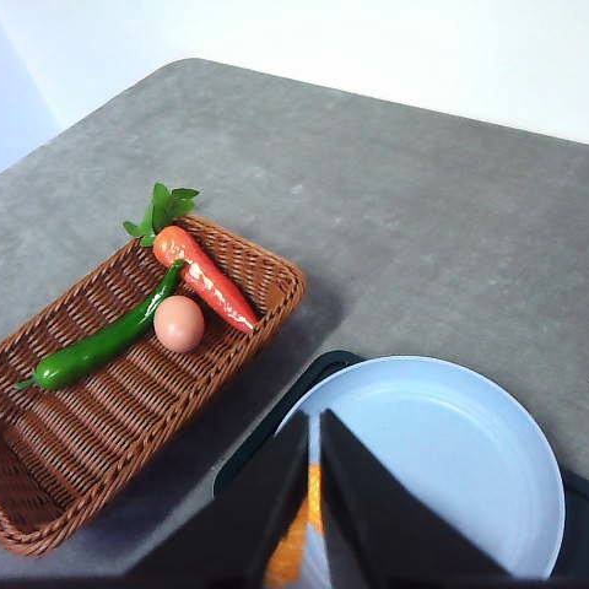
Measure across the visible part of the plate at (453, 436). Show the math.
Real span ≈ 17.9 cm
Edge pixels: (338, 373), (564, 517)
Apparent span = √((564 − 338)² + (517 − 373)²) = 268 px
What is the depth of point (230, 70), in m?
0.885
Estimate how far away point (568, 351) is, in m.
0.448
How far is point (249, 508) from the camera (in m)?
0.080
